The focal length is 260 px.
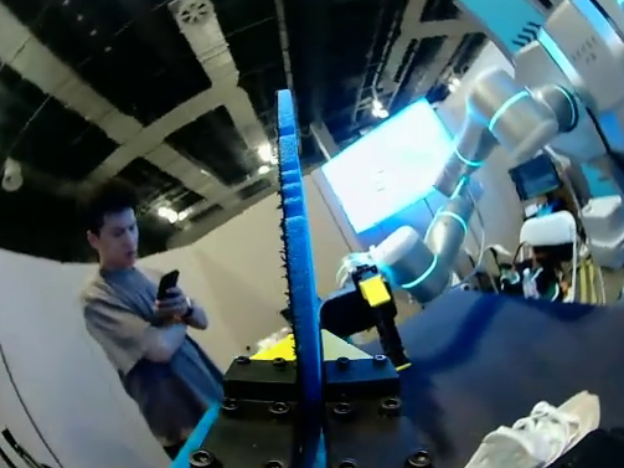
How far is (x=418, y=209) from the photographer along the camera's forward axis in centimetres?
217.9

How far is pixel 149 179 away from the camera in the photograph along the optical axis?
4.704 metres

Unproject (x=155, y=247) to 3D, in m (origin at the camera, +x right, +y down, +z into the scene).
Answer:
(-4.000, 0.360, 5.872)

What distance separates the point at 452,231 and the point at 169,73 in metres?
4.197

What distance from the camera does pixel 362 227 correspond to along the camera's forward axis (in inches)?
84.29

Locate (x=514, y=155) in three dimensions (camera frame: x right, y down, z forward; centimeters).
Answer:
(36.8, -14.1, 35.8)

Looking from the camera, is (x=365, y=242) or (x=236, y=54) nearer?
(x=365, y=242)

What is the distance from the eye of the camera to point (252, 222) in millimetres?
2553

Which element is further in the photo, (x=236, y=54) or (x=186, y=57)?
(x=236, y=54)

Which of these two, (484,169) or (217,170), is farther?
(217,170)

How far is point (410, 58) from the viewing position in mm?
4316

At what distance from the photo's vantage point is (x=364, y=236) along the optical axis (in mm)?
2174

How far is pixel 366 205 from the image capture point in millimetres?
2072

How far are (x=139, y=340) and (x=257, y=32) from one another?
4045 millimetres

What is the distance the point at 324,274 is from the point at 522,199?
2.226 metres

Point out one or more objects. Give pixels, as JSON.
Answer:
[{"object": "insole", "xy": [294, 301]}]

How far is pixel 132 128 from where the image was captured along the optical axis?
3.381 m

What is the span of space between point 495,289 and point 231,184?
19.079 ft
